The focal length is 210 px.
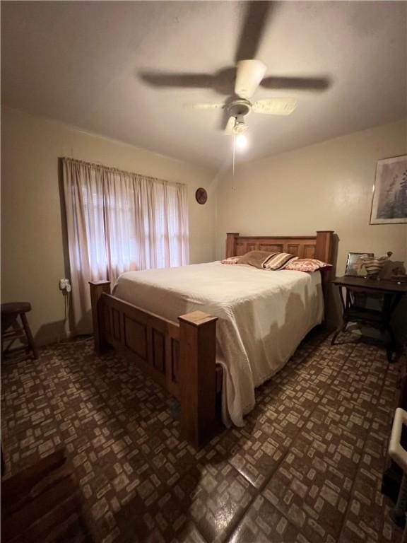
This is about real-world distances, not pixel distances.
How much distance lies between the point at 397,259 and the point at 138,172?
3509 mm

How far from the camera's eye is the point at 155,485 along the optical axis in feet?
3.43

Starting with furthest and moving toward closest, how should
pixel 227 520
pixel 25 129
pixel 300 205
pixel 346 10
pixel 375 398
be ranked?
pixel 300 205
pixel 25 129
pixel 375 398
pixel 346 10
pixel 227 520

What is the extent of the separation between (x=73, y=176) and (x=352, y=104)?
3.03 m

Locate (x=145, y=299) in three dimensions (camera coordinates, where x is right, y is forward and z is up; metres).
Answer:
(-0.50, 1.84, -0.24)

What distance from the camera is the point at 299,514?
931 millimetres

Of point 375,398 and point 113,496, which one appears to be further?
point 375,398

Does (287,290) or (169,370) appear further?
(287,290)

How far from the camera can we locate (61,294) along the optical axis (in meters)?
2.55

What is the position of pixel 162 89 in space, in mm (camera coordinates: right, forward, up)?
(-349, 1807, 1564)

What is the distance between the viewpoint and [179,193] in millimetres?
3527

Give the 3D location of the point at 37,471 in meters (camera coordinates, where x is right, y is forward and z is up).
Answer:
(-0.87, 1.10, -1.05)

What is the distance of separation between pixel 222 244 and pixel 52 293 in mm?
2922

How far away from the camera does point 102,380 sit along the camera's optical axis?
6.06 ft

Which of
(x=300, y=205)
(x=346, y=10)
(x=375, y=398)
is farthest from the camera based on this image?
(x=300, y=205)

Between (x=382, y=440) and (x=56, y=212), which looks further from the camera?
(x=56, y=212)

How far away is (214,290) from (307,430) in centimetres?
108

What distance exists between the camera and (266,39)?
1330 millimetres

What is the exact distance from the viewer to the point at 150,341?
1.60 metres

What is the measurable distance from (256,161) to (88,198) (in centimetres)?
266

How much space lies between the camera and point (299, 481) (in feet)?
3.49

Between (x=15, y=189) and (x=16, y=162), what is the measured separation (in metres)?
0.27

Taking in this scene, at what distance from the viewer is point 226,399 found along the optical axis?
1.34 m
